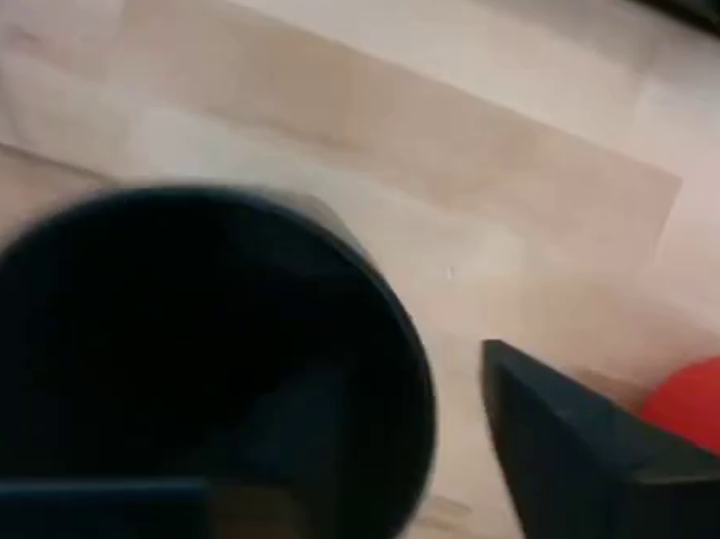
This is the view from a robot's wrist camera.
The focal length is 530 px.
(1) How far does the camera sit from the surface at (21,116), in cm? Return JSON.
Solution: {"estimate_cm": 20.1}
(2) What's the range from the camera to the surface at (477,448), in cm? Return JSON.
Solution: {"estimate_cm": 22.8}
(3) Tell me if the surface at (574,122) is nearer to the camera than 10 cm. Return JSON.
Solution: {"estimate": false}
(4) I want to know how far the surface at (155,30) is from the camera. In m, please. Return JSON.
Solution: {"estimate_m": 0.196}
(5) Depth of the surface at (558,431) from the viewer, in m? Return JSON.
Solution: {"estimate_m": 0.073}
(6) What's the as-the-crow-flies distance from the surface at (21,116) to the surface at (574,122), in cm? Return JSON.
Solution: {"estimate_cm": 21.0}
